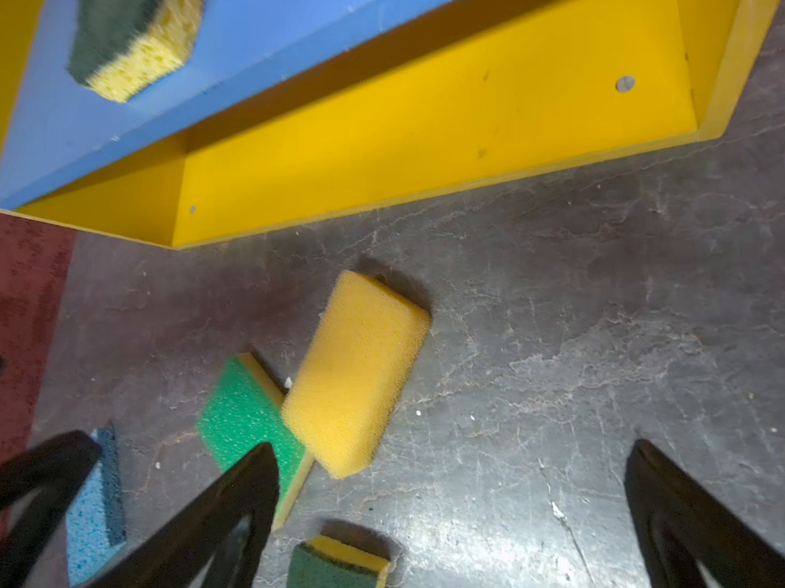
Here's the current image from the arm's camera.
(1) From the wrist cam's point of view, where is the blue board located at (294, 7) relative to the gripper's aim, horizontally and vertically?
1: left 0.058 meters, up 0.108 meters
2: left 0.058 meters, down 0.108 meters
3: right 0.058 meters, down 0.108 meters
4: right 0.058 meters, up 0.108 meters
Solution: 1
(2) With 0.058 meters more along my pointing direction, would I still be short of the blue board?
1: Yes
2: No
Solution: 1
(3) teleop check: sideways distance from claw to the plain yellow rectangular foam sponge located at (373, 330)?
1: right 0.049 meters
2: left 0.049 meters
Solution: 2
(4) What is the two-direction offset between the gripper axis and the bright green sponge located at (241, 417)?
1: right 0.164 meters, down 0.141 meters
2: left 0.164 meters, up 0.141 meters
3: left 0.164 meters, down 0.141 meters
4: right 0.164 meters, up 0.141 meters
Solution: 3
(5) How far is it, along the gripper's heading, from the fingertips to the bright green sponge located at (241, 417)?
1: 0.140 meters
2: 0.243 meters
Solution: 1
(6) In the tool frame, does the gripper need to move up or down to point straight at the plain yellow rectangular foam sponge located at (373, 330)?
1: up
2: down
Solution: 2
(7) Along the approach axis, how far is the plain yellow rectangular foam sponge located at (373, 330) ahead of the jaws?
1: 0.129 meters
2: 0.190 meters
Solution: 1
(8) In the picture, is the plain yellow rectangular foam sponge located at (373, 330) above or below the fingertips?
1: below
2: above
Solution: 2
